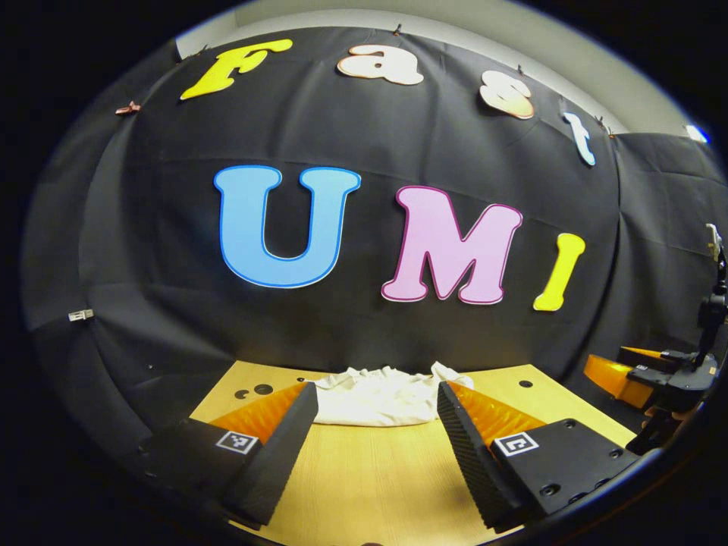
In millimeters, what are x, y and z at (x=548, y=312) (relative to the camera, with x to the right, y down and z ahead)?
(598, 144, 613)

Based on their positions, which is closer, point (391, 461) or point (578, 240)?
point (391, 461)

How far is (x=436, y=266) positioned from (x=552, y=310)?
0.479 m

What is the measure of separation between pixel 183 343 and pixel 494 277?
3.009 ft

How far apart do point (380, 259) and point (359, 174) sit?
221 millimetres

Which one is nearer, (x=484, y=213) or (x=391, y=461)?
(x=391, y=461)

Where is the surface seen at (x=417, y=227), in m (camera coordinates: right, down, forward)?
(0.116, -0.115, 0.515)

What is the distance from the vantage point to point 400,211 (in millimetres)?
510

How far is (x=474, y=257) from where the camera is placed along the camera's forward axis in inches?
21.33

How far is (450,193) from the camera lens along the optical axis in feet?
1.654

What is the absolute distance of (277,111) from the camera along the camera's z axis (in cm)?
42.2

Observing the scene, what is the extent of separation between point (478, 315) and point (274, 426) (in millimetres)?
630

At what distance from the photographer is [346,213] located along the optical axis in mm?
506

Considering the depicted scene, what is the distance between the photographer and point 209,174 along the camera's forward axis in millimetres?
447

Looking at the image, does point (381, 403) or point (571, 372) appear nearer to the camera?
point (381, 403)

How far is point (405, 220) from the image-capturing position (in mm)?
515

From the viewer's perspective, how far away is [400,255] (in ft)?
1.765

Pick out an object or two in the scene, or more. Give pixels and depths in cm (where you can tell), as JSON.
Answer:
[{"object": "cream-white cloth garment", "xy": [381, 396], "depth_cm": 57.2}, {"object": "pale wooden tabletop", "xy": [381, 478]}]
